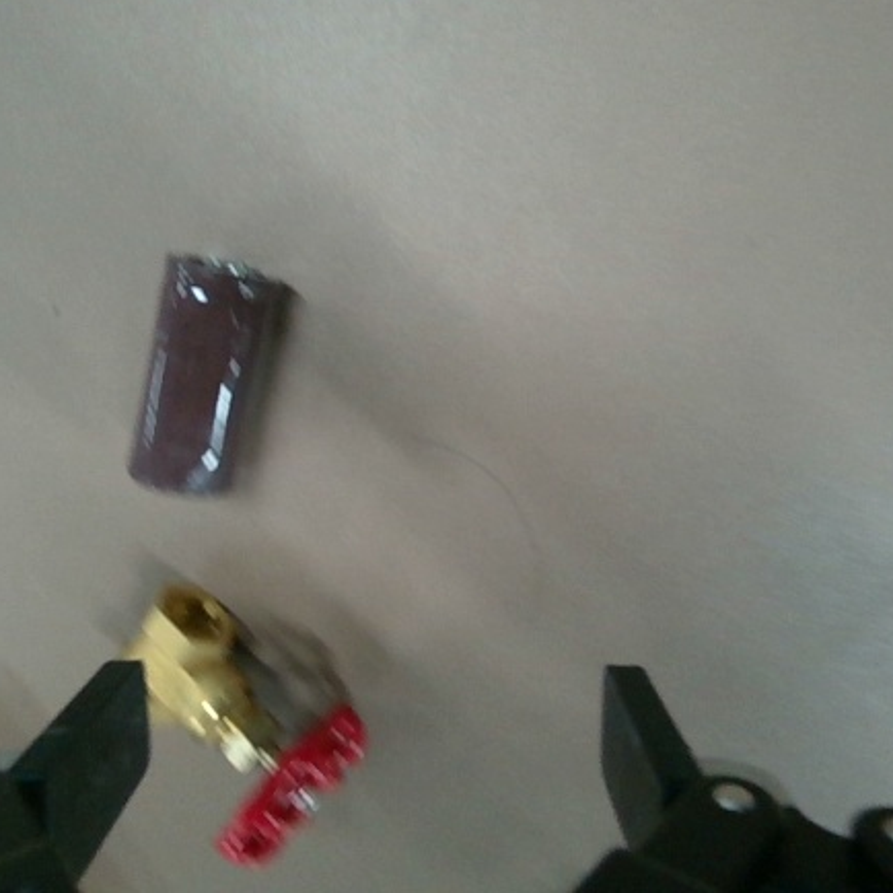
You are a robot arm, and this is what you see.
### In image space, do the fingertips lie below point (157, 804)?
no

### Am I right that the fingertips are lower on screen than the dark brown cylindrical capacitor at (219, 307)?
yes

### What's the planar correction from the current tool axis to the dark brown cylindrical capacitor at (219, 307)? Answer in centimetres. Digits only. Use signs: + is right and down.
-4.3, -8.4

